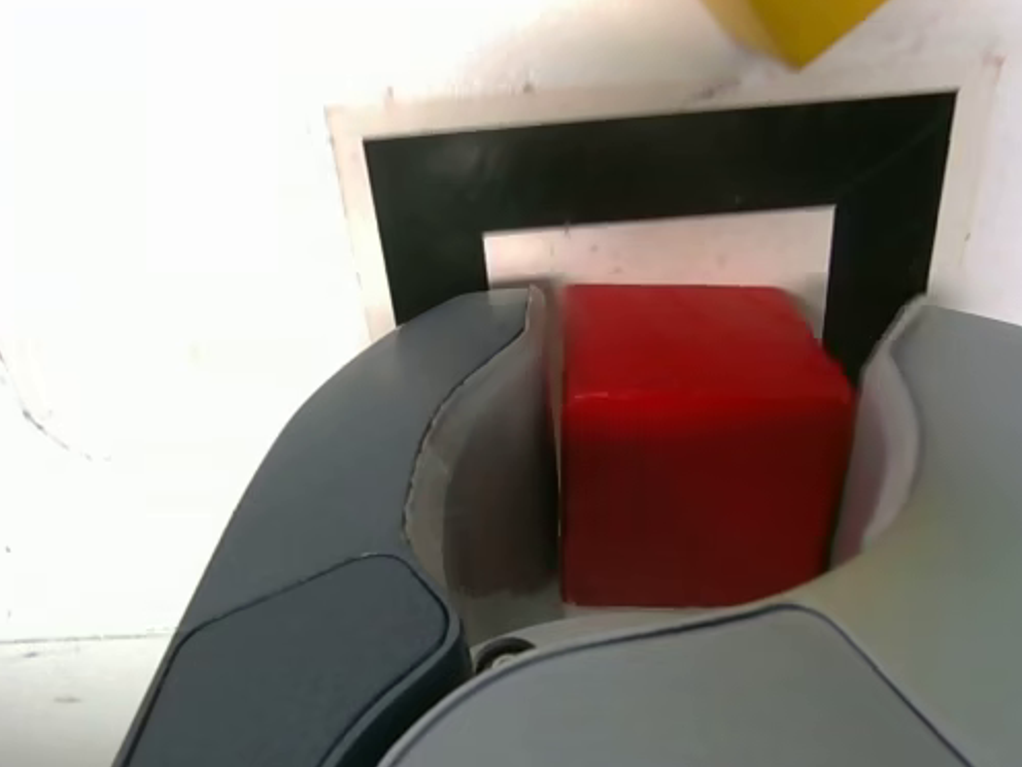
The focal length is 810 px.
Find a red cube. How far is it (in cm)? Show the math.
Location: (703, 403)
Edge pixels: (563, 445), (847, 445)
Size in pixels = 847 - 563 = 284 px
Physical size ≈ 3.9 cm
Distance from the camera = focal length × physical size / size in pixels = 810 × 3.9 / 284 = 11.1 cm
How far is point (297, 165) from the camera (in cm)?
13.6
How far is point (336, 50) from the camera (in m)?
0.127
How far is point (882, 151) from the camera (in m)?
0.134
